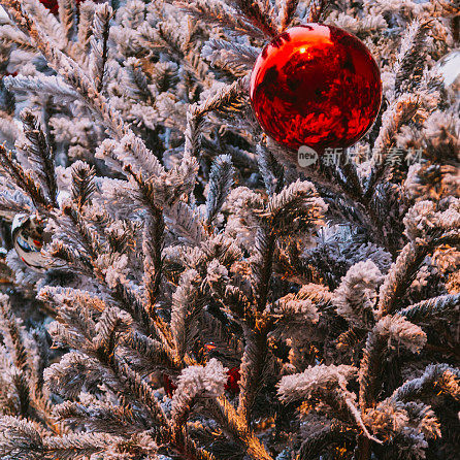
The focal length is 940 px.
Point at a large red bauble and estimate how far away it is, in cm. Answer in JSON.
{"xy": [316, 88], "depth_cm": 87.8}
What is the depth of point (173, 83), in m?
1.297
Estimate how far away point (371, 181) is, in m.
0.984
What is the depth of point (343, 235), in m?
1.039
